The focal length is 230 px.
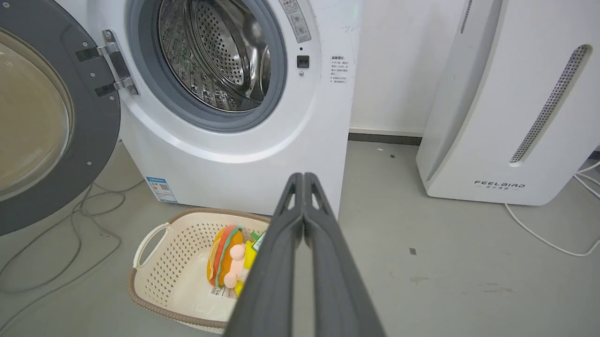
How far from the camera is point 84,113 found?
17.87 inches

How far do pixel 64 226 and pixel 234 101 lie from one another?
0.734 metres

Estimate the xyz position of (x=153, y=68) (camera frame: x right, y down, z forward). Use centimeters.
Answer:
(-33.4, -22.4, 51.9)

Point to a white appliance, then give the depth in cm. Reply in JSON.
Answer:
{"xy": [492, 117], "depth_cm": 56.2}

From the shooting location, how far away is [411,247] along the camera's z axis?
2.155ft

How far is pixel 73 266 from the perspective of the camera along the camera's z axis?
2.099ft

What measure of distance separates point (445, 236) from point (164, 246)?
77.0cm

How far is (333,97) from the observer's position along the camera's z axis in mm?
443

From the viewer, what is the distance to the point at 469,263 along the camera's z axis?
0.610 metres

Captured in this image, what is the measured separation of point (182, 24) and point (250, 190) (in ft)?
1.854

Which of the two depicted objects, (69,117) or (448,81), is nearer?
(69,117)

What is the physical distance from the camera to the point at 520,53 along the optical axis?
0.464 meters

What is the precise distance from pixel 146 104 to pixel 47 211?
0.307 meters

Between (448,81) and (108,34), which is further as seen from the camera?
(448,81)

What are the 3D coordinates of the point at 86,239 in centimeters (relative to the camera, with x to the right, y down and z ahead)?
(-67.9, 23.7, 71.1)

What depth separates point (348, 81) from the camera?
1.376ft

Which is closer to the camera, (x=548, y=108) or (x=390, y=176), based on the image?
(x=548, y=108)

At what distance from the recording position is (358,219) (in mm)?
740
